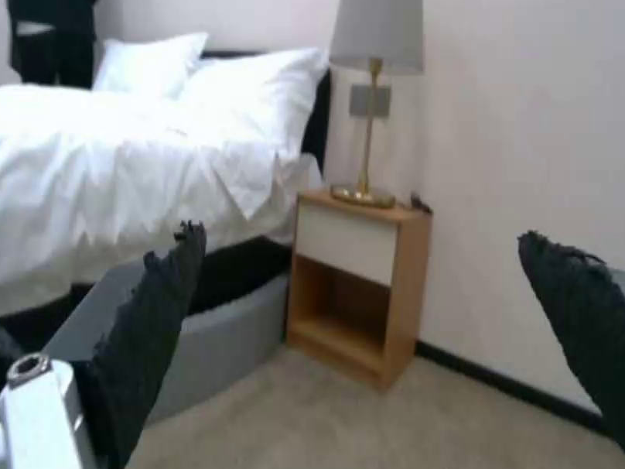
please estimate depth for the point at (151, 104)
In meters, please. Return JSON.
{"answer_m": 1.332}
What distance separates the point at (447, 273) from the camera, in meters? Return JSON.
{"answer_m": 1.363}
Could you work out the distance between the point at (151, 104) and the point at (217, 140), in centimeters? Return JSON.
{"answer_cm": 41.6}
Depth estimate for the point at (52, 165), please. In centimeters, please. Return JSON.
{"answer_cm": 71.9}
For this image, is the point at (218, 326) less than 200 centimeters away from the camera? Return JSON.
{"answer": true}
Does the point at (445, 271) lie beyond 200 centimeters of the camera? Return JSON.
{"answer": false}
